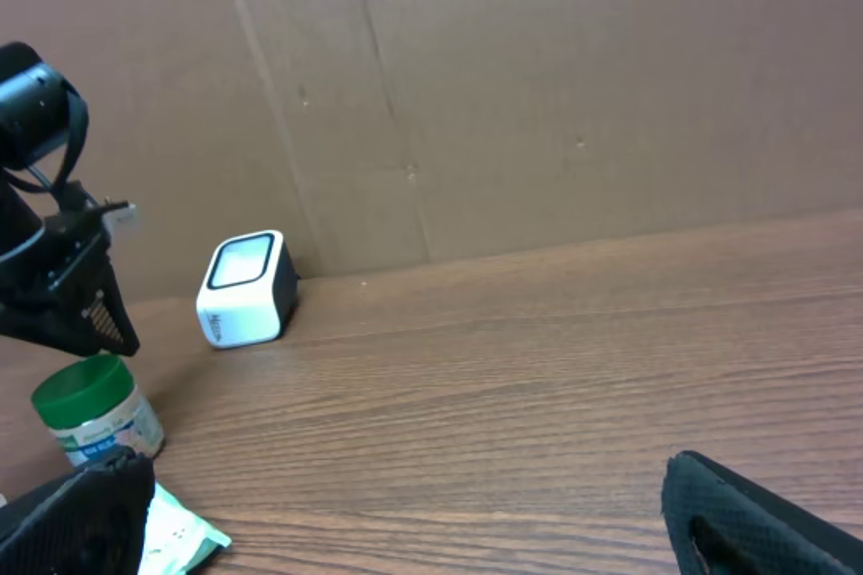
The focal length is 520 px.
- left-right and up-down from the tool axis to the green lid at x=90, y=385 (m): left: 0.24, then down: 0.15
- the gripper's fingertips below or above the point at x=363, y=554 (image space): above
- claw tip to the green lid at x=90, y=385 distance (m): 0.37
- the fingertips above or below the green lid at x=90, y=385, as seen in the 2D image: below
